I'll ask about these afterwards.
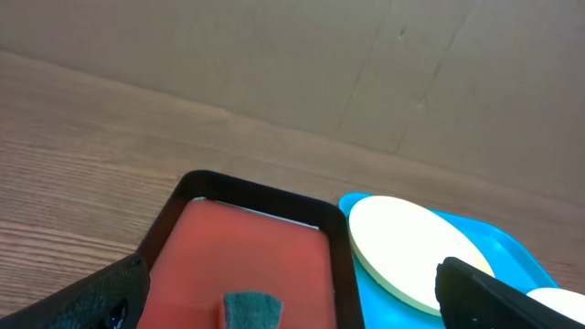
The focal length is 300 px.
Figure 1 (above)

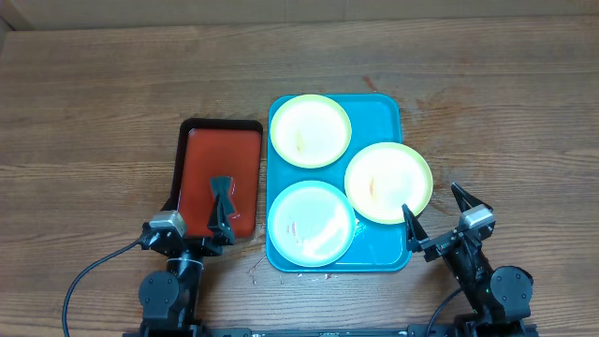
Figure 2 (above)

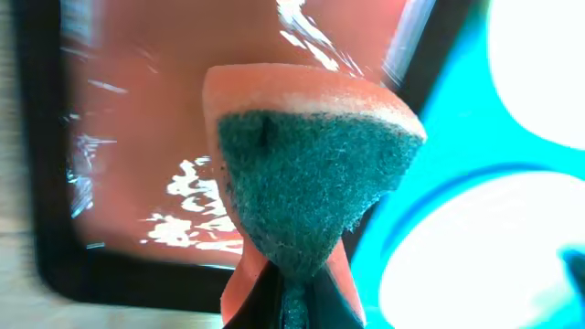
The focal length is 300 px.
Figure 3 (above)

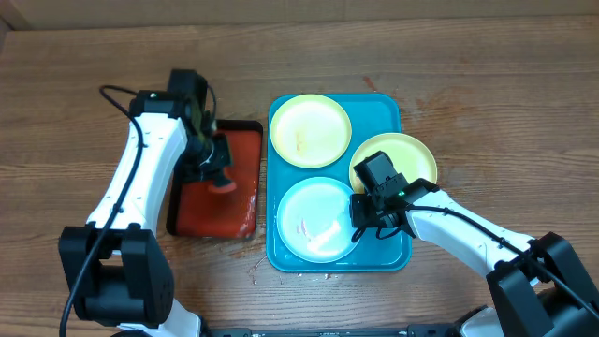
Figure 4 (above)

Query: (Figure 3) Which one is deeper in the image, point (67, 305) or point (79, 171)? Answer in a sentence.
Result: Point (67, 305) is more distant.
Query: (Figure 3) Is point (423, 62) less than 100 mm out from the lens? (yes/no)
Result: no
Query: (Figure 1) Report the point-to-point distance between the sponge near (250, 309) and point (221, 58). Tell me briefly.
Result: Estimated: 451 mm.
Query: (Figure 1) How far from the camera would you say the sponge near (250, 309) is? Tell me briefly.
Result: Roughly 224 mm from the viewpoint.
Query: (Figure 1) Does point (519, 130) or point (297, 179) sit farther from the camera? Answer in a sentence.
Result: That's point (519, 130).
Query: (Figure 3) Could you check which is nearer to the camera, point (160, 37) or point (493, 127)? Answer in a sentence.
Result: The nearer one is point (160, 37).
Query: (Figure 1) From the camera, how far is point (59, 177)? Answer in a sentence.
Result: It's 313 mm away.
